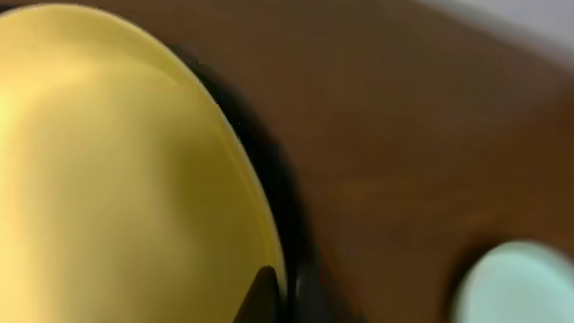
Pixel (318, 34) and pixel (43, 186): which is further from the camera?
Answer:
Pixel (318, 34)
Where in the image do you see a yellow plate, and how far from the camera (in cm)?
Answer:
(67, 200), 12 cm
